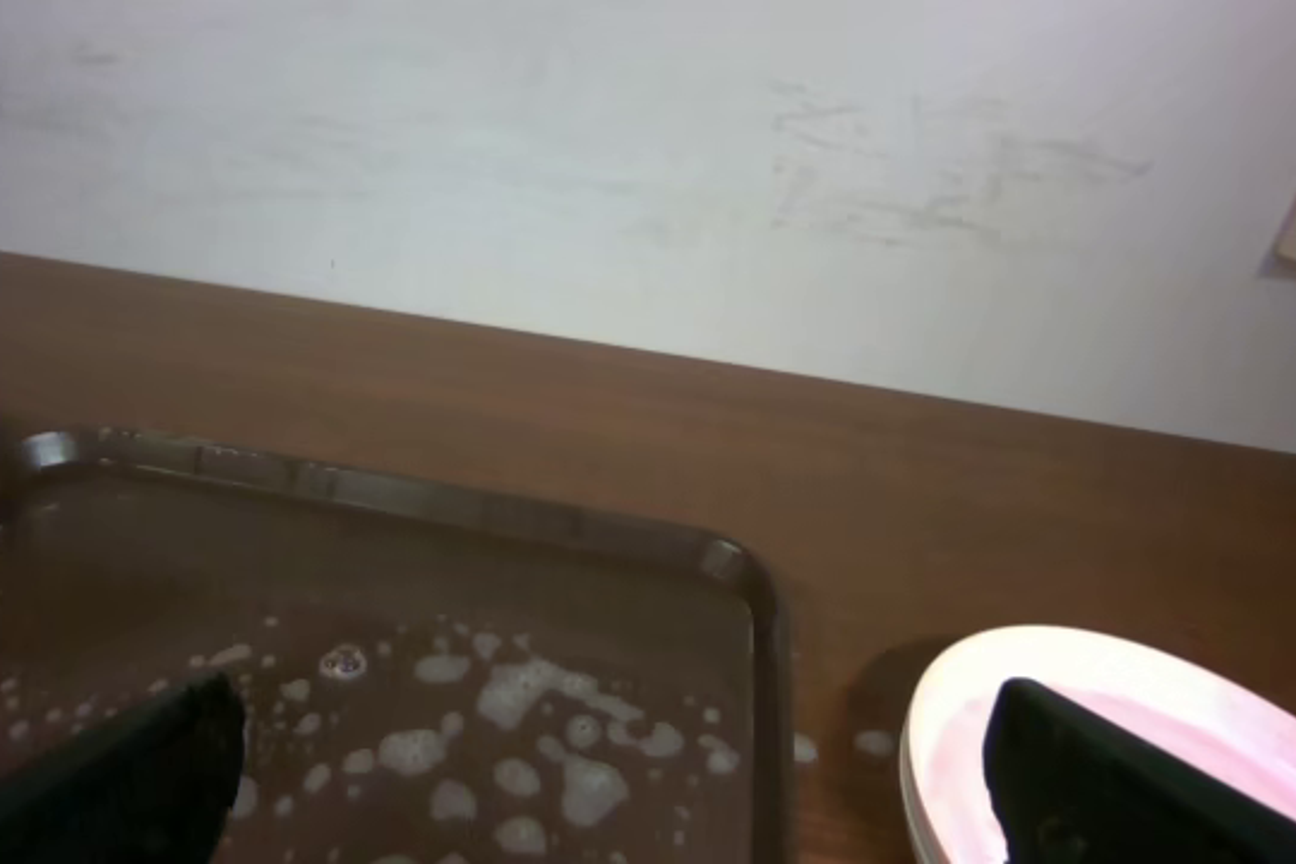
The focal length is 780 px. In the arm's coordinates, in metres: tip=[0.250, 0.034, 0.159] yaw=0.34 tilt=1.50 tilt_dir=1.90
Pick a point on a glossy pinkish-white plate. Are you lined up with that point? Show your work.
Glossy pinkish-white plate: pixel (1170, 699)
Spot straight below the gripper: below the image
Error right in the image ≈ 0.247 m
Error up in the image ≈ 0.161 m
Image right, in the arm's axes = (cos(yaw), sin(yaw)) = (cos(0.34), sin(0.34)) = (0.943, 0.333)
Image up, in the arm's axes = (-sin(yaw), cos(yaw)) = (-0.333, 0.943)
Move = error right × image right + error up × image up = 0.247 × (0.943, 0.333) + 0.161 × (-0.333, 0.943) = (0.179, 0.234) m
New position = tip + move = (0.250, 0.034) + (0.179, 0.234) = (0.429, 0.268) m
Distance to move = √(0.179² + 0.234²) = 0.295 m
Lined up (within 0.02 m)? 0.295 ≥ 0.02, so no
